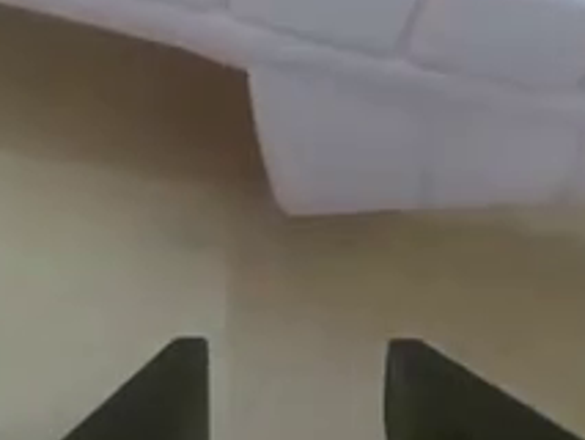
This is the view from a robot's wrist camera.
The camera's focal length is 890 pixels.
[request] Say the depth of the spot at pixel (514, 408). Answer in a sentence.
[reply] From the viewpoint of this photo, the spot at pixel (514, 408) is 3.2 in away.
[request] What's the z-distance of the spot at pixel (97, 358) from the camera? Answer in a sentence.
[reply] The camera sees the spot at pixel (97, 358) at a depth of 5.8 in.
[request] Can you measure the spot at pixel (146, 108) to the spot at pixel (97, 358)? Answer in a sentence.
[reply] Between the spot at pixel (146, 108) and the spot at pixel (97, 358), the distance is 2.0 in.
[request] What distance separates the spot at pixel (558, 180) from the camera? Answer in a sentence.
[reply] The estimated depth of the spot at pixel (558, 180) from the camera is 5.7 in.
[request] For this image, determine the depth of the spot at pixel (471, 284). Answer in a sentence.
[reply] The distance from the camera to the spot at pixel (471, 284) is 7.2 in.
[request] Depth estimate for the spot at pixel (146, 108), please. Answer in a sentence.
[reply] The depth at the spot at pixel (146, 108) is 6.7 in.
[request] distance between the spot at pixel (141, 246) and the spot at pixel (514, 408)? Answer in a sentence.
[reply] The segment joining the spot at pixel (141, 246) and the spot at pixel (514, 408) has a length of 3.6 in.
